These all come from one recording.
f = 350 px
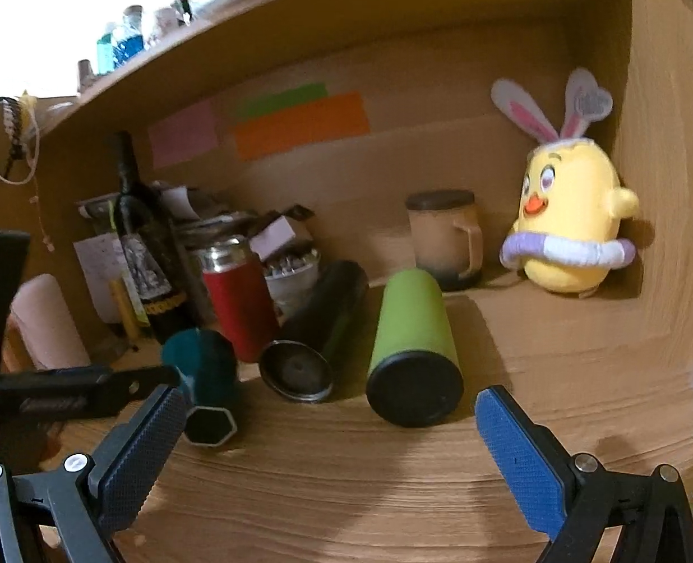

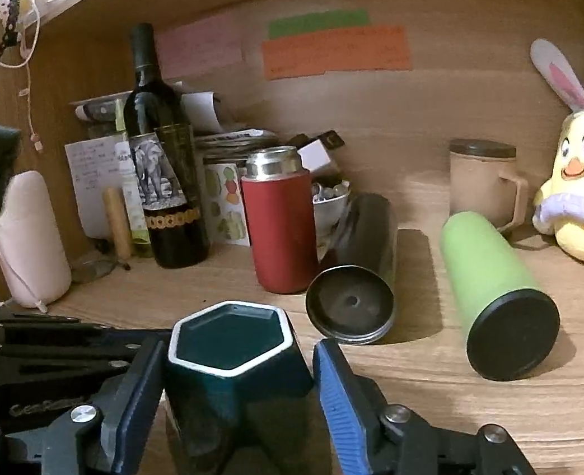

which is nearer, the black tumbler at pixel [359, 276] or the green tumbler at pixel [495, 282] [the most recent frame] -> The green tumbler
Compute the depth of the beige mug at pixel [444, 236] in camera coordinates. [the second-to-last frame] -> About 39.1 centimeters
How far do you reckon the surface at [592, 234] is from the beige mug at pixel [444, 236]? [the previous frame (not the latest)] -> About 17.2 centimeters
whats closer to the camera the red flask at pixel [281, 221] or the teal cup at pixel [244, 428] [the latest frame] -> The teal cup
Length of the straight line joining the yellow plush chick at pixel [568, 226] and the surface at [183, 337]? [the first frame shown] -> About 37.9 centimeters
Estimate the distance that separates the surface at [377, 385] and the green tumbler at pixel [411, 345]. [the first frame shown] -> About 3.4 centimeters
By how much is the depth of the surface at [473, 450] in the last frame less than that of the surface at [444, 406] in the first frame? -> 15.1 centimeters
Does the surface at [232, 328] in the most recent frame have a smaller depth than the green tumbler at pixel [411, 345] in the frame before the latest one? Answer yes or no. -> Yes
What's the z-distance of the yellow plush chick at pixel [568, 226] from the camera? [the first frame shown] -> About 29.7 centimeters
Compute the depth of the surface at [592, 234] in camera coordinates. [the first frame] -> About 28.2 centimeters
